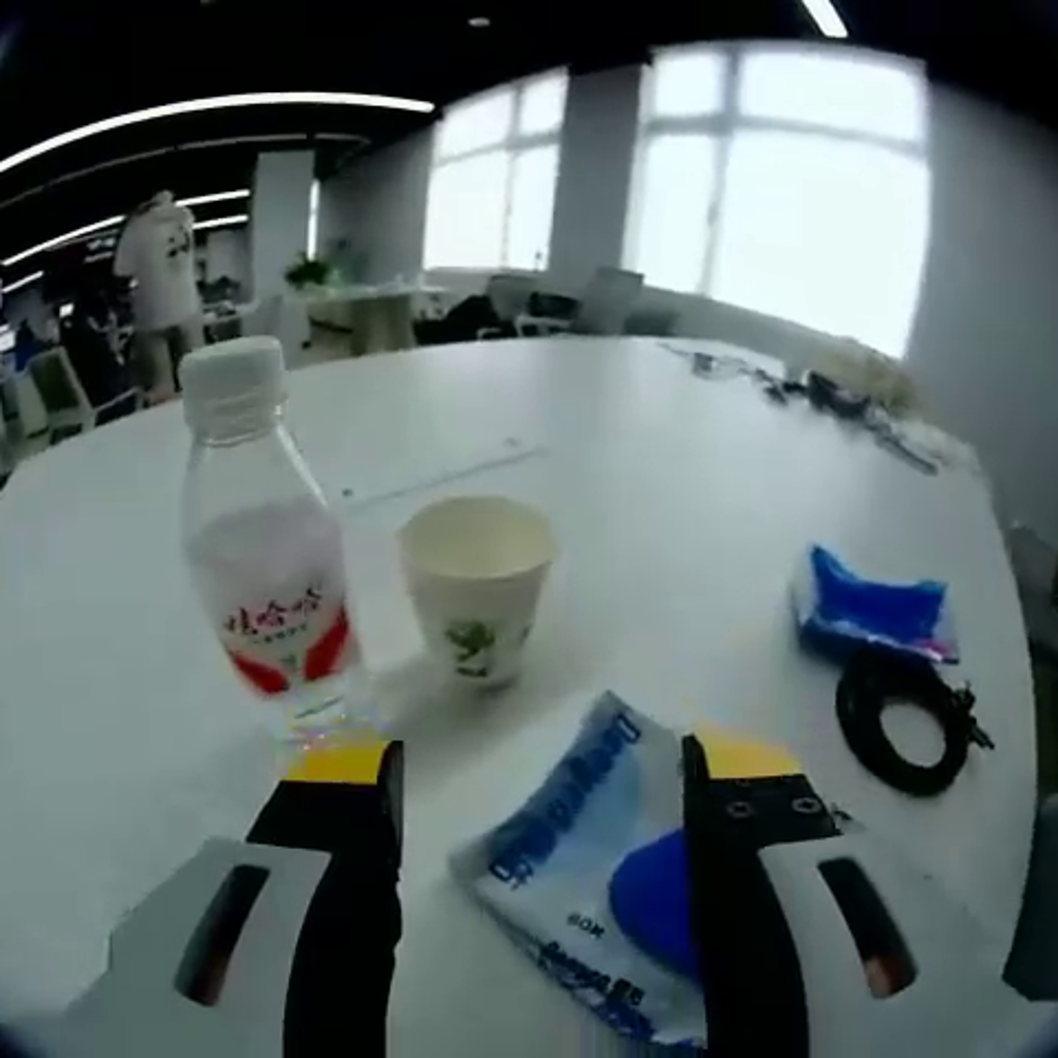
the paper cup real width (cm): 6.1
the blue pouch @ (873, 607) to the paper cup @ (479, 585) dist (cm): 27.4
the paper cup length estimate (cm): 8.6
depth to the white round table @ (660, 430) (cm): 60.2
